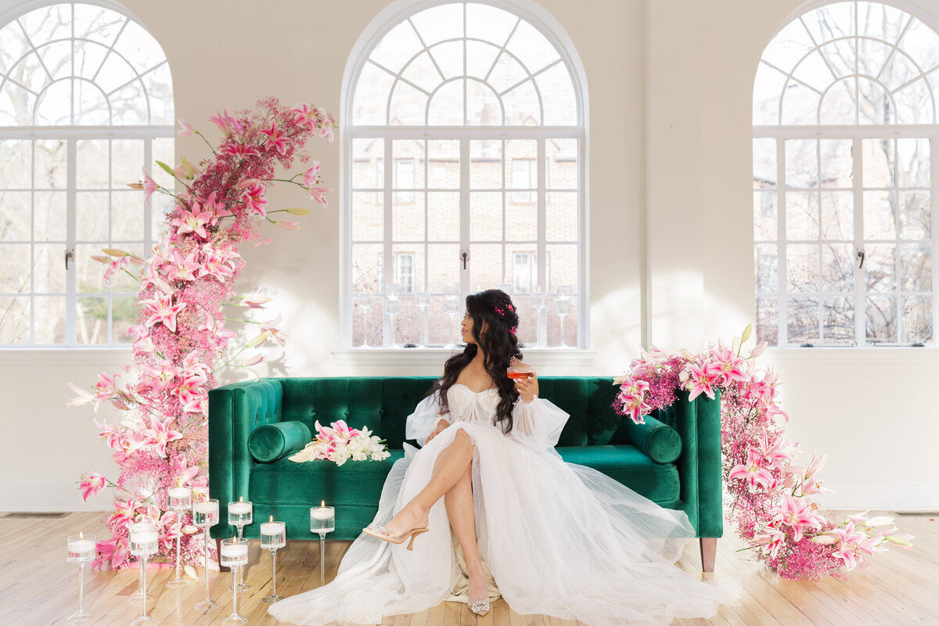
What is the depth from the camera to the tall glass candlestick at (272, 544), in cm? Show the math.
Edge pixels: (273, 516), (273, 602)
Real size across the view ≈ 30.9 cm
Apparent size = 602 - 516 = 86 px
Focal length ≈ 720 px
Distance = focal length · real size / apparent size = 720 · 30.9 / 86 = 258.7 cm
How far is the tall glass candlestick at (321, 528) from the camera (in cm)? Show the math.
Edge pixels: (322, 500), (322, 585)
Real size across the view ≈ 32.2 cm
Apparent size = 585 - 500 = 85 px
Distance = focal length · real size / apparent size = 720 · 32.2 / 85 = 272.8 cm
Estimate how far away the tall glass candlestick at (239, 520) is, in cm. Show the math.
Edge pixels: (240, 496), (240, 591)
Real size across the view ≈ 35.7 cm
Apparent size = 591 - 496 = 95 px
Distance = focal length · real size / apparent size = 720 · 35.7 / 95 = 270.6 cm
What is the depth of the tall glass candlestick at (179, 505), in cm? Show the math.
Edge pixels: (178, 487), (177, 586)
Real size across the view ≈ 38.5 cm
Apparent size = √((178 - 177)² + (586 - 487)²) = 99 px
Distance = focal length · real size / apparent size = 720 · 38.5 / 99 = 280.0 cm
